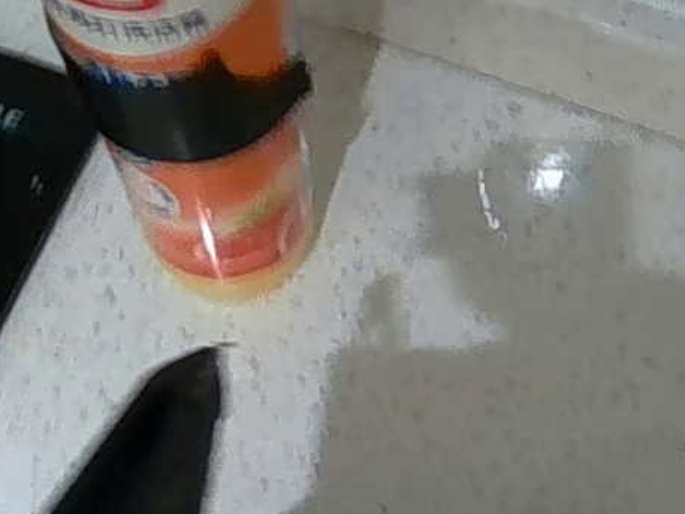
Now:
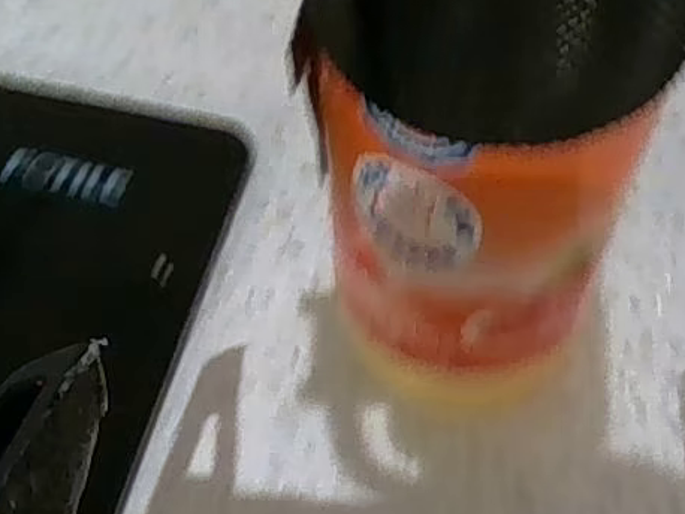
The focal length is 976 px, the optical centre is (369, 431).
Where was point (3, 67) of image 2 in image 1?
out of view
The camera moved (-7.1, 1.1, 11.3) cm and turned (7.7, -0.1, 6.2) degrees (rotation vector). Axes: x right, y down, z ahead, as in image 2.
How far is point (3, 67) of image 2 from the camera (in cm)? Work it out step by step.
Match in image 1: out of view, so can't triangulate
Depth by eye ≈ 25.5 cm
